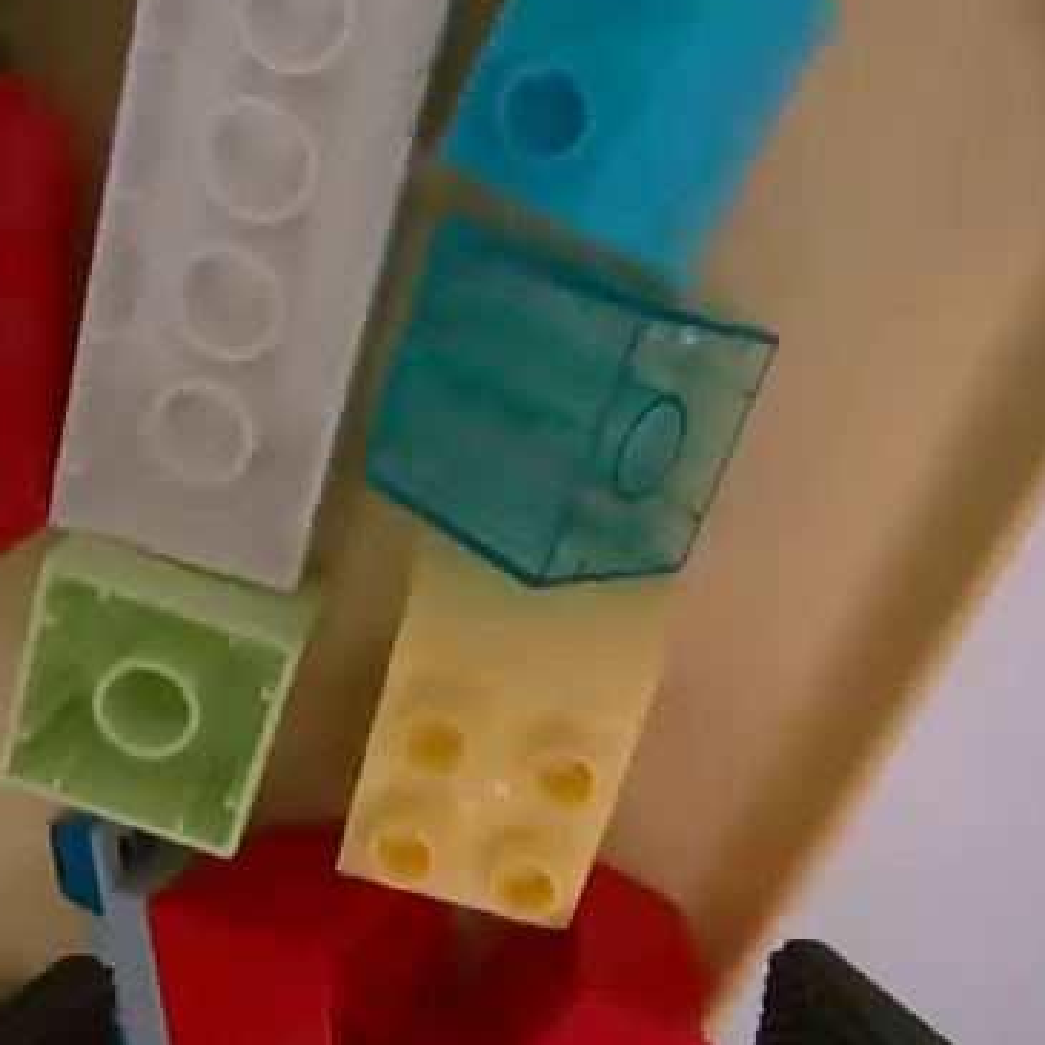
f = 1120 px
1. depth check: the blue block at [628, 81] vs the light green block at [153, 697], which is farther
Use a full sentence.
Of the blue block at [628, 81] and the light green block at [153, 697], the one with the larger depth is the light green block.
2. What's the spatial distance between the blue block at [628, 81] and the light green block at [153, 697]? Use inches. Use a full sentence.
The light green block at [153, 697] lies at a distance from the blue block at [628, 81] of about 3 inches.
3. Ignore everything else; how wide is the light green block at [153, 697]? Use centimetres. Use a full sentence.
From the image, the width of the light green block at [153, 697] is estimated at 3 centimetres.
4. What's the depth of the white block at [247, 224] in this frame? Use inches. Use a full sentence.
The white block at [247, 224] has a depth from the camera of 5 inches.
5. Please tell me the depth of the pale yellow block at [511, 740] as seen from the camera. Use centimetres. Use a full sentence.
The camera is separated from the pale yellow block at [511, 740] by 14 centimetres.
